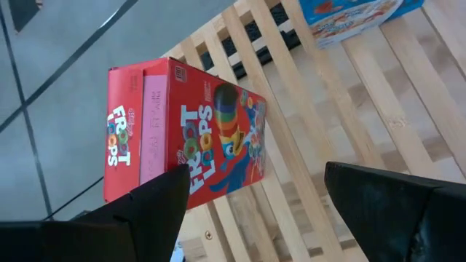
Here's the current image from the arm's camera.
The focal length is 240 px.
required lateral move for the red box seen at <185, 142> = left
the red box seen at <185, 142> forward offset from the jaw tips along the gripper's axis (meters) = 0.008
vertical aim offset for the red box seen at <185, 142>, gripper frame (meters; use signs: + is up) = 0.013
